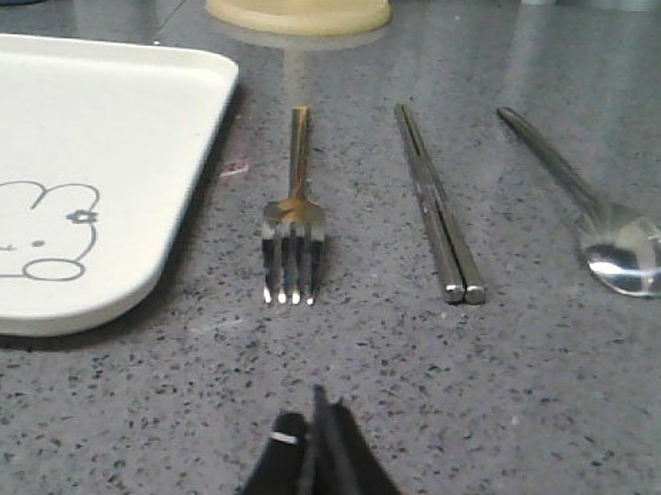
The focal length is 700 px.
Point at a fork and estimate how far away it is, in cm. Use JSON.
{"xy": [290, 216], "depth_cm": 25.8}
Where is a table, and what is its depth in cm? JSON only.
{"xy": [537, 402], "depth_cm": 20.5}
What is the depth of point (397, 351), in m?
0.221
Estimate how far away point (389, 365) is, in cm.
21.6
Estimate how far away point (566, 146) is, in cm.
36.8
